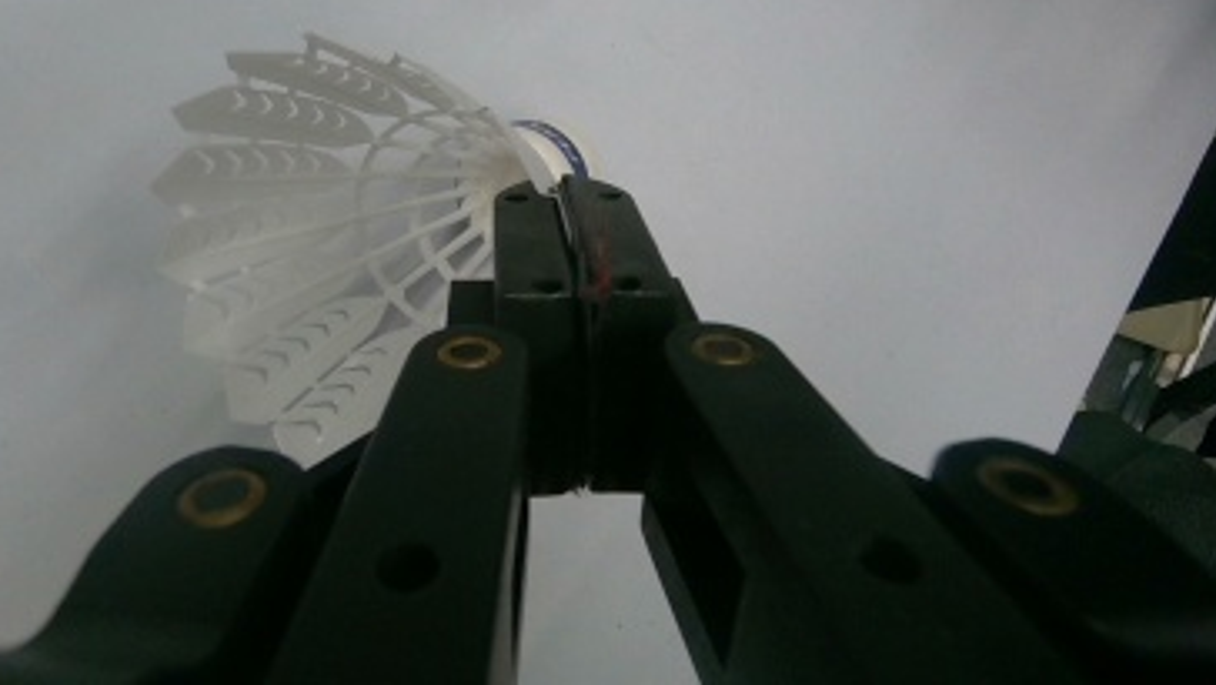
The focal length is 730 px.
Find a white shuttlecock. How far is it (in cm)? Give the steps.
Position in the image: (312, 242)
Endpoints: (221, 362), (415, 62)
Size in the image = √((415 - 221)² + (362 - 62)²) = 357 px
True size ≈ 6.5 cm
Depth = focal length · true size / size in the image = 730 · 6.5 / 357 = 13.3 cm
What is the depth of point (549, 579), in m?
0.152
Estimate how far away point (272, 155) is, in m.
0.128
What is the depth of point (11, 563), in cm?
12.3
